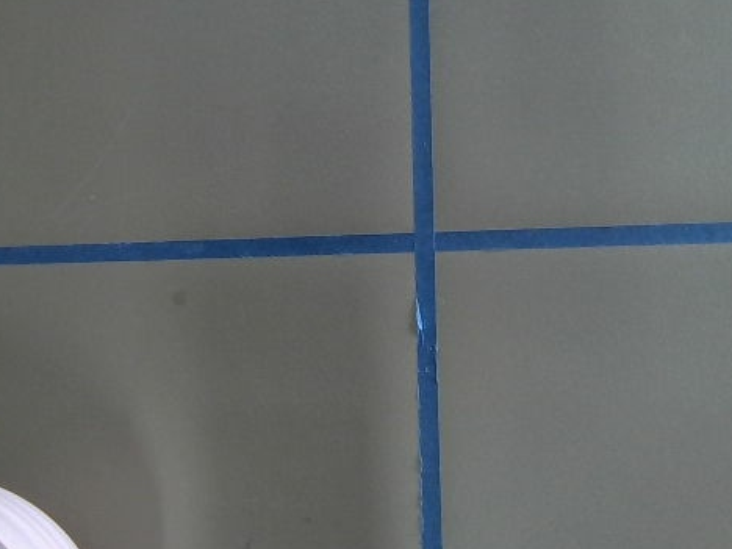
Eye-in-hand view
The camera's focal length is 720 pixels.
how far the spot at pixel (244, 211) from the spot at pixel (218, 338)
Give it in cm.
7 centimeters.
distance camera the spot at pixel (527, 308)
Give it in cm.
36 centimeters.
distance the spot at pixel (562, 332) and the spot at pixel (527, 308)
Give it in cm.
2 centimeters.
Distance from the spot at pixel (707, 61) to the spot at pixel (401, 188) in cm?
16 centimeters.
